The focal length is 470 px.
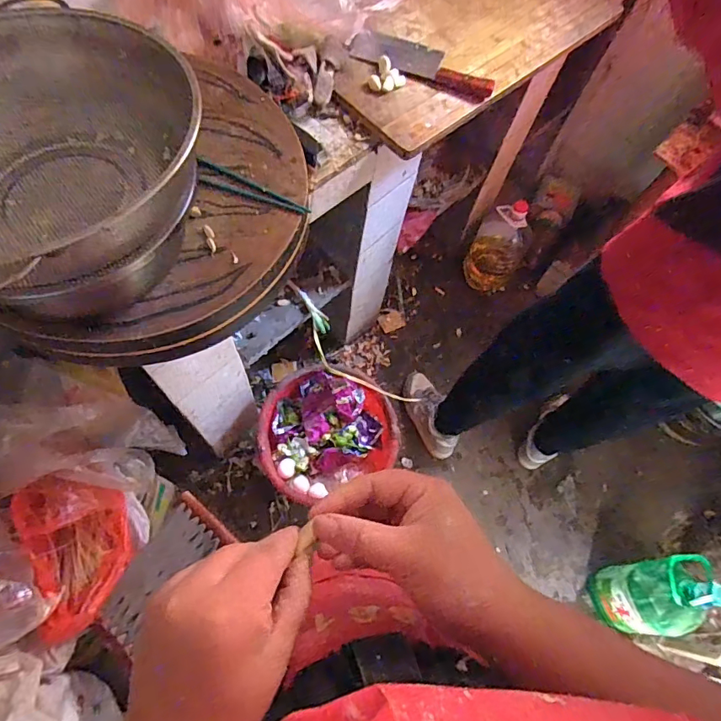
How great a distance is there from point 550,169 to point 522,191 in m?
0.124

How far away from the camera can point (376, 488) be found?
0.295 metres

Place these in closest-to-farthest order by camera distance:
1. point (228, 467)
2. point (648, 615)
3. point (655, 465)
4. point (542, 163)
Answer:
1. point (648, 615)
2. point (228, 467)
3. point (655, 465)
4. point (542, 163)

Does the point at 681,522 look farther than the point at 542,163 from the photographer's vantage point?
No

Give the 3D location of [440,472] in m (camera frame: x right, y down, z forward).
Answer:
(0.240, 0.333, 1.410)

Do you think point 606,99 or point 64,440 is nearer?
point 64,440

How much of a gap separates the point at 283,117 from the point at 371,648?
0.653 meters

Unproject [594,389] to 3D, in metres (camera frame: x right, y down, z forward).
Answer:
(0.738, 0.092, 1.492)

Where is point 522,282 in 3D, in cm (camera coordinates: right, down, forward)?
(56.6, -27.2, 165.1)

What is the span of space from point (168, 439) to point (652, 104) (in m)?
1.613

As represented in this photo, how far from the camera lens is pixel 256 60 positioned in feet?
2.243

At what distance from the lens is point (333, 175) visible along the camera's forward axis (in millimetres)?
752

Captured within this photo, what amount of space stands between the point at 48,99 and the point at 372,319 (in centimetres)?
108.7

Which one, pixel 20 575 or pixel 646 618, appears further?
pixel 646 618

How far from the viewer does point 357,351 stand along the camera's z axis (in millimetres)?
1497

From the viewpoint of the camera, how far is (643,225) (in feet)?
2.057

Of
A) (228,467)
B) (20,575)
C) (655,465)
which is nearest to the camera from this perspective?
(20,575)

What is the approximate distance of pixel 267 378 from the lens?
1421 millimetres

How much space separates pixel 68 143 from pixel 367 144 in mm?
435

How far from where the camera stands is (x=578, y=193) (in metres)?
1.811

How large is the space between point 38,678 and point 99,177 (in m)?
0.818

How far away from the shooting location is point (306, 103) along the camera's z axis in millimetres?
760

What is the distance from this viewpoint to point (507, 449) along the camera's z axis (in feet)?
4.660
